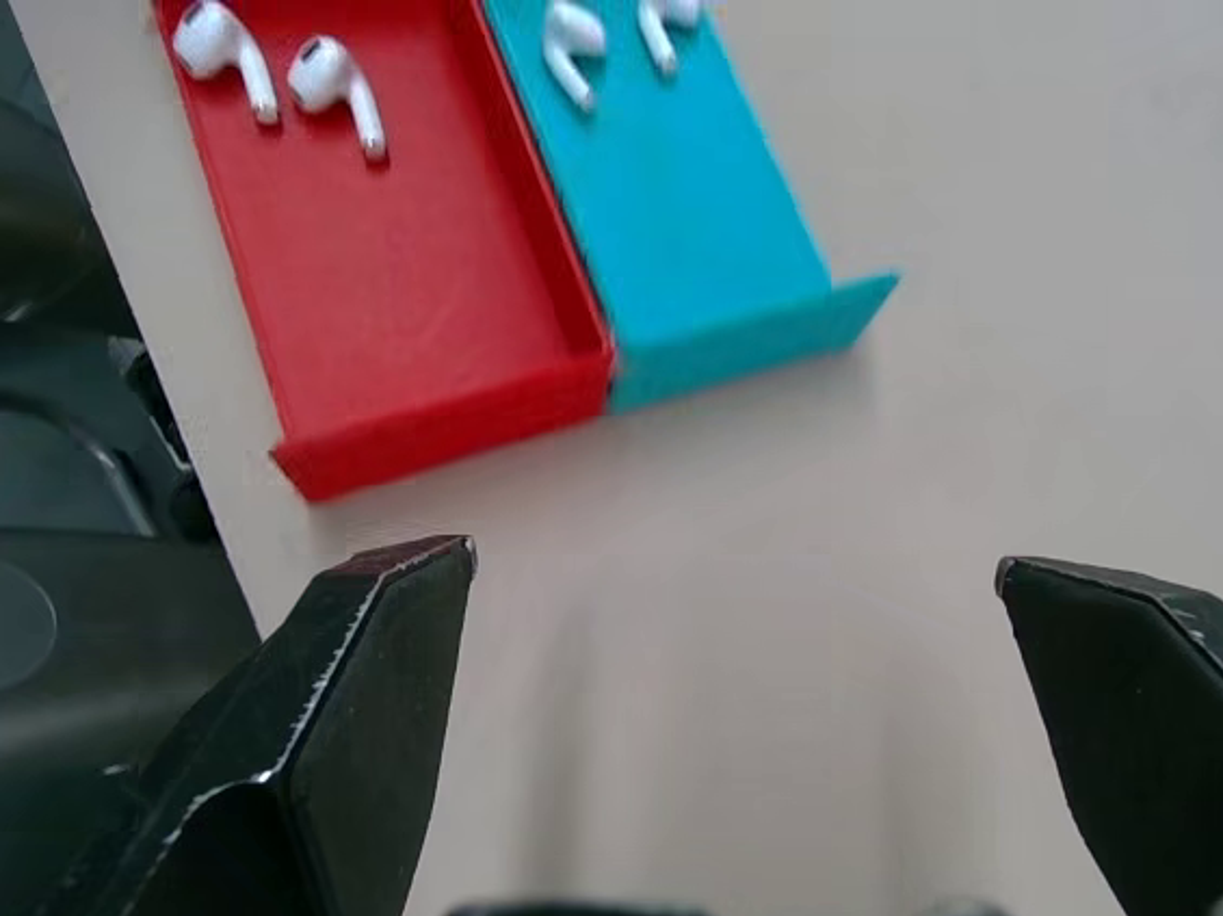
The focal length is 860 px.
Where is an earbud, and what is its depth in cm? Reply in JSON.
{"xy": [325, 76], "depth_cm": 21.3}
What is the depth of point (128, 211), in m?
0.21
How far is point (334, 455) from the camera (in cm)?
17.7
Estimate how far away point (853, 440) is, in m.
0.22
